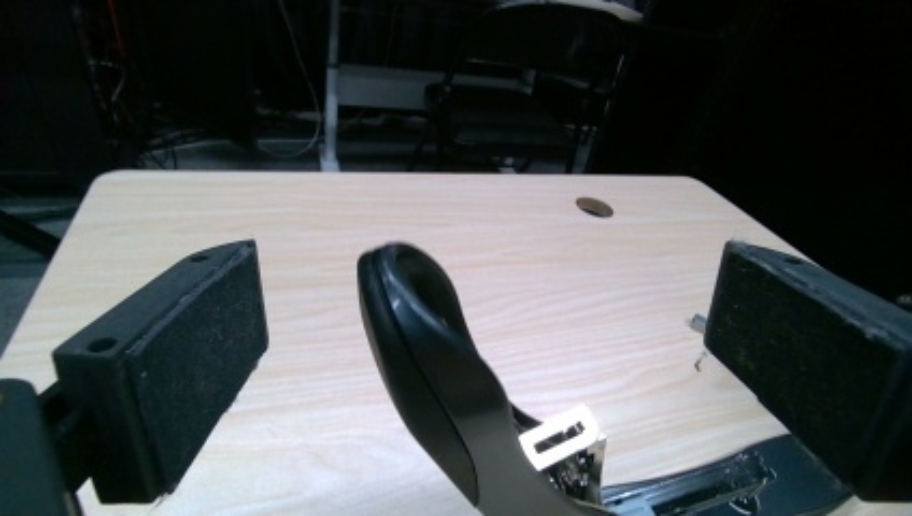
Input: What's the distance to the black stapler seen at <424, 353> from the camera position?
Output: 8.4 centimetres
